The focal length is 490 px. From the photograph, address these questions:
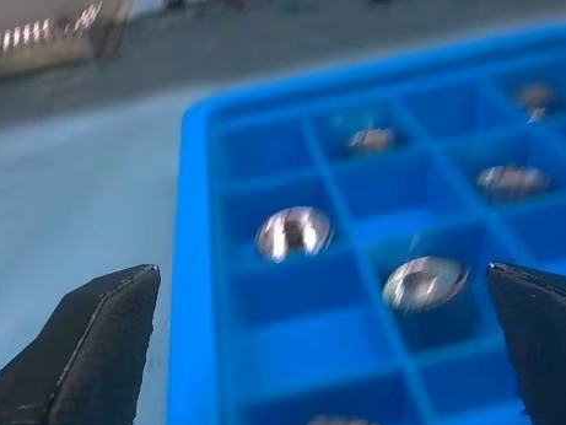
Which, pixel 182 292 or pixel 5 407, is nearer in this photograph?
pixel 5 407

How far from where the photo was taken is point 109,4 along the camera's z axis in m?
0.70

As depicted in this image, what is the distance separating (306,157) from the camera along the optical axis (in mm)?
278

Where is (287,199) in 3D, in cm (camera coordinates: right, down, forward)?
(0.2, -0.6, 24.4)

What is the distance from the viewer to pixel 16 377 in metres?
0.06

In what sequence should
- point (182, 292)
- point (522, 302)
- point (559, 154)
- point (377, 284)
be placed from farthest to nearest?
point (559, 154)
point (377, 284)
point (182, 292)
point (522, 302)

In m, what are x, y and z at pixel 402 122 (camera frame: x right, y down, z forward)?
(0.068, -0.051, 0.279)

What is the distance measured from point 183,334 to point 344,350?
69 mm

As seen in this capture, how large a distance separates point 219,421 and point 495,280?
0.08 metres

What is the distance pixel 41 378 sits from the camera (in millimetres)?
61

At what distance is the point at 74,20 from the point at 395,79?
0.58 meters

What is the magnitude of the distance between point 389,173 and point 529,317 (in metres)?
0.16

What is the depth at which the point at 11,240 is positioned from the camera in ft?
1.06

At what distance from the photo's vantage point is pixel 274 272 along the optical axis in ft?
0.64

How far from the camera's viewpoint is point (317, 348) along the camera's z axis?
19.1 centimetres

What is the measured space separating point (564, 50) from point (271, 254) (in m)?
0.21

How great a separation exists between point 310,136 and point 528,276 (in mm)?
195

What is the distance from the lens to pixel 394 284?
188 millimetres

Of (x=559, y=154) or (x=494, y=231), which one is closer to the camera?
(x=494, y=231)

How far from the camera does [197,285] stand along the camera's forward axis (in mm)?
169

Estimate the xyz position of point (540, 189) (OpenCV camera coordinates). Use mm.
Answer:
(117, -10, 221)

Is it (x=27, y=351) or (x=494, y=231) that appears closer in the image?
(x=27, y=351)

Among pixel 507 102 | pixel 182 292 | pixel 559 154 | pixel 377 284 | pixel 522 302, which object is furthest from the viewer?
pixel 507 102
